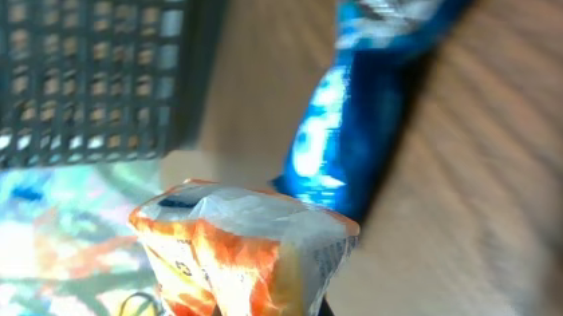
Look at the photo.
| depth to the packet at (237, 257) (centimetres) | 7.1 |
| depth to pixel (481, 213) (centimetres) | 14.1 |
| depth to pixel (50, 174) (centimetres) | 96.8 |
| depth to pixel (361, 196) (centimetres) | 18.8 |
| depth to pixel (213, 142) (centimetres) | 47.1 |
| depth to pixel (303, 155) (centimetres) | 19.9 |
